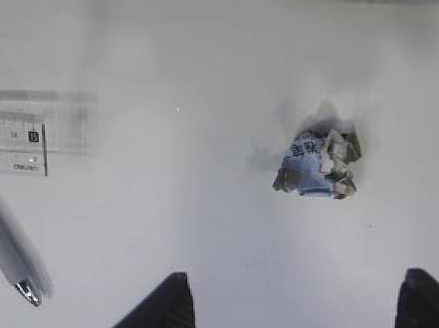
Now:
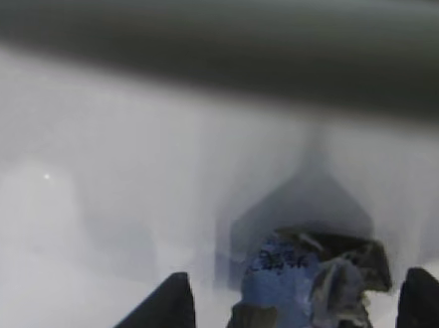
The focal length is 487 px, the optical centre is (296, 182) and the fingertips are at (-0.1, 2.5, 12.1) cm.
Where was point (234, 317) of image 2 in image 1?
[279, 174]
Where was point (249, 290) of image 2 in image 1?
[286, 165]
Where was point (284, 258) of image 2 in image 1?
[304, 148]
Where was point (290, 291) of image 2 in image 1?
[308, 167]
